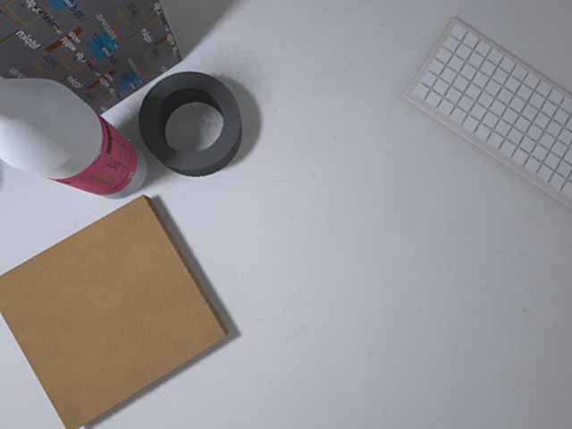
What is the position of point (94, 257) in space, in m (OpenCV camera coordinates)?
(-0.217, 0.049, 0.478)

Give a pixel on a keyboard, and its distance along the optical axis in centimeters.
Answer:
(498, 108), 54.2 centimeters

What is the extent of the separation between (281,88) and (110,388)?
408 millimetres

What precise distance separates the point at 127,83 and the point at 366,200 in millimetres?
324

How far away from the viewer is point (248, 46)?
0.55 m

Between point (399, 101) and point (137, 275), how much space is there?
0.39 meters

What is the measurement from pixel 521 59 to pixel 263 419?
573 mm

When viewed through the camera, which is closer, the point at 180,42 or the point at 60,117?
the point at 60,117

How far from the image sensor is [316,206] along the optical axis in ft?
1.75

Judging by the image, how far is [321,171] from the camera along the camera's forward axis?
1.764ft

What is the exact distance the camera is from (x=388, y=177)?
54.3 centimetres

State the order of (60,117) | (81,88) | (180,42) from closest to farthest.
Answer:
(60,117)
(81,88)
(180,42)

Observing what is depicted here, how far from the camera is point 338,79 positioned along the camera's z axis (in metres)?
0.55

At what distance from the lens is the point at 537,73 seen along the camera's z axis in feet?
1.81

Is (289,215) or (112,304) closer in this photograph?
(112,304)

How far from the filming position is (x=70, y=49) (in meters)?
0.39

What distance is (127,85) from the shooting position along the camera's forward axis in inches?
19.86

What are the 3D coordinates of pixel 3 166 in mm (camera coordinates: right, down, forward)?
(-344, -58, 513)

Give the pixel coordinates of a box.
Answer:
(108,312)
